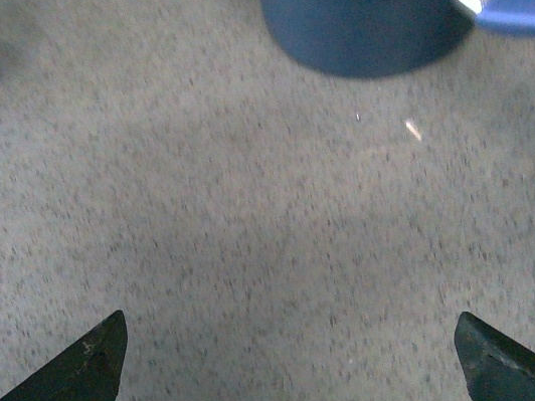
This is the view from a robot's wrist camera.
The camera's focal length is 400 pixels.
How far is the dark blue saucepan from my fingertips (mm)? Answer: about 200 mm
